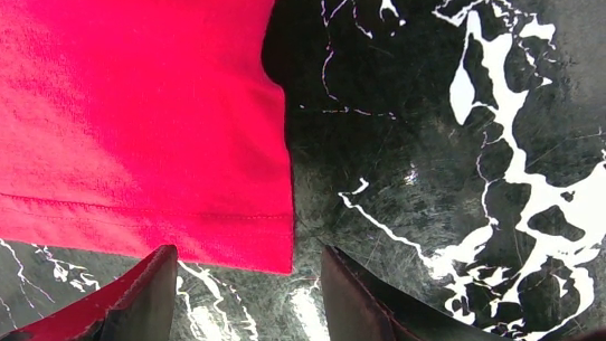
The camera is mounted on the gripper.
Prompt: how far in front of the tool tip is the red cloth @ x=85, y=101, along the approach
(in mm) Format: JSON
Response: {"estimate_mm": 37}

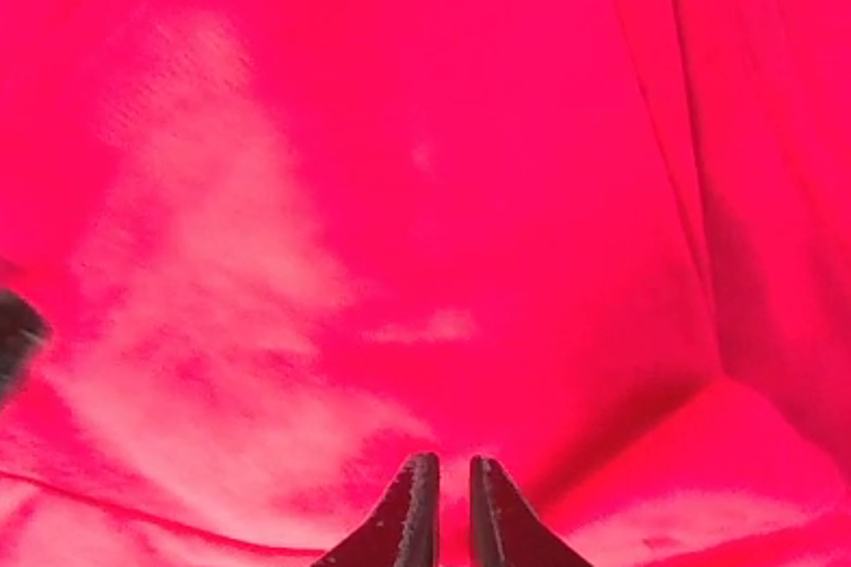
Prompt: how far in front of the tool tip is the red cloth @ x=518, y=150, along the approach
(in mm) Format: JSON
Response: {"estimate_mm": 49}

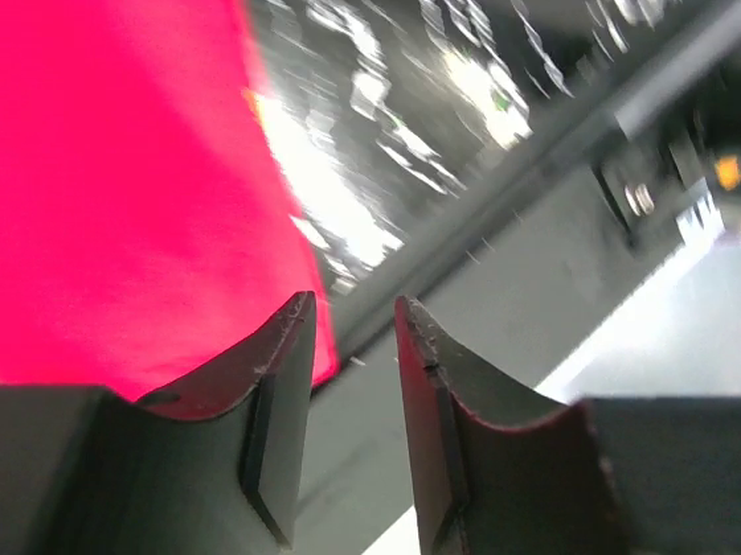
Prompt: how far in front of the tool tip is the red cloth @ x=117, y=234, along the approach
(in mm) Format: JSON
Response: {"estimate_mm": 85}

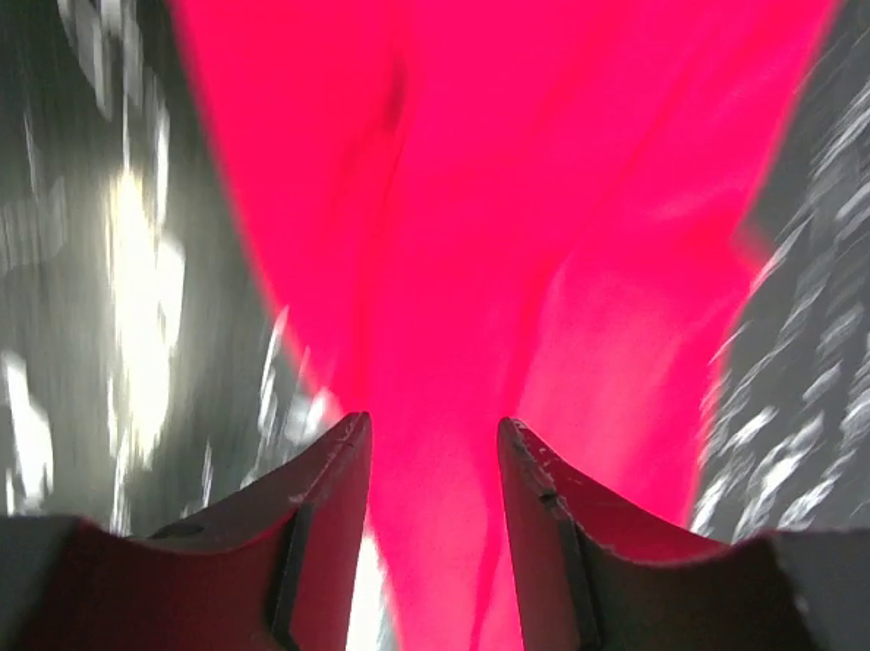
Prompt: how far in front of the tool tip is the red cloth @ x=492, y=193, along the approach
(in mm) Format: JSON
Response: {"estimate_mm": 103}

